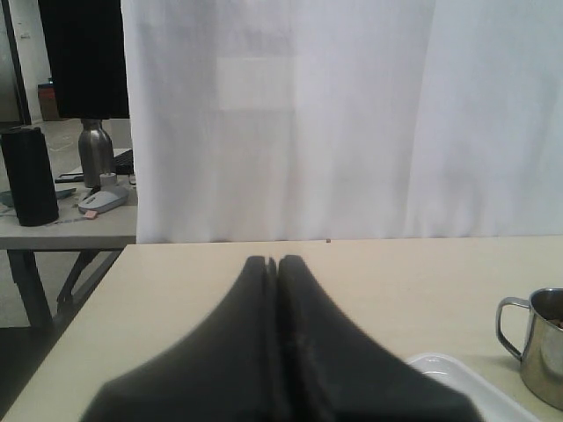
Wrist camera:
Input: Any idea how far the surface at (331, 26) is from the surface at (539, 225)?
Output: Approximately 0.467 m.
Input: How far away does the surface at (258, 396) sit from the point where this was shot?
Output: Estimated at 0.053 m.
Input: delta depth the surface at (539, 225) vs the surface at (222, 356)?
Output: Depth difference is 0.648 m.
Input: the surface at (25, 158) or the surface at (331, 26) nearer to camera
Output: That would be the surface at (331, 26).
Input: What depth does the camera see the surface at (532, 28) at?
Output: Approximately 0.598 m.
